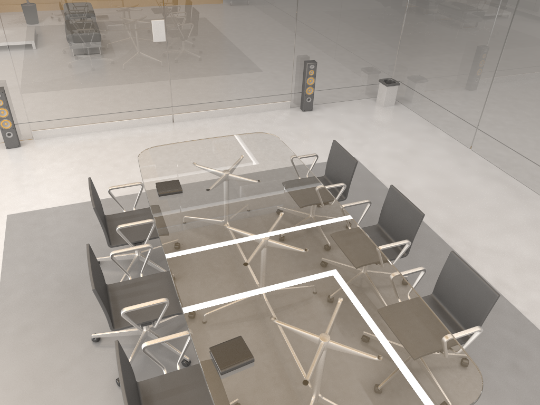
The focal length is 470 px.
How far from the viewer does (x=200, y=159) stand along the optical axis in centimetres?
404

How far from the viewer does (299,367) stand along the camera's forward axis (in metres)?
2.36

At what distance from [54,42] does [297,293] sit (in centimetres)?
424

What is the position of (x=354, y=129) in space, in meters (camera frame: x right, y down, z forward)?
(1.14, -0.98, 6.32)

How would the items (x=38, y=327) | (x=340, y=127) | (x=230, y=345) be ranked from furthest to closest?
(x=340, y=127) > (x=38, y=327) > (x=230, y=345)

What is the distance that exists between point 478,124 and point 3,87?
562 cm

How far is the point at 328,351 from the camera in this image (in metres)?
2.45

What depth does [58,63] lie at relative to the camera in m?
5.35

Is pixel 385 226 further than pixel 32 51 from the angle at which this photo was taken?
No

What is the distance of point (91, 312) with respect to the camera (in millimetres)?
3516

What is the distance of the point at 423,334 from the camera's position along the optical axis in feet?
8.42

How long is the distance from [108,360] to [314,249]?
1591 millimetres

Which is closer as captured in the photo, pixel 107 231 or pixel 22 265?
pixel 107 231

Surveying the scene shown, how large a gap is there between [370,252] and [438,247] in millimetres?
1511

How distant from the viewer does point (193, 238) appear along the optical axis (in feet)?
10.4

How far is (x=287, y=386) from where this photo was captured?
227cm

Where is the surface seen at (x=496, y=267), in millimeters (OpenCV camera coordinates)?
(2004, 576, 4137)

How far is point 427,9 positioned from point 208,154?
4.04 metres

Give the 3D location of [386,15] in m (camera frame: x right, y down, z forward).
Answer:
(1.64, -2.63, 6.58)

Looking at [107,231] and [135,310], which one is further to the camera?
[107,231]

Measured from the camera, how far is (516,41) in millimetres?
5077

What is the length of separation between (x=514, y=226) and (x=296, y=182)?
7.93 ft

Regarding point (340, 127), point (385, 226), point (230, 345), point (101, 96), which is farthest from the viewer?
point (340, 127)
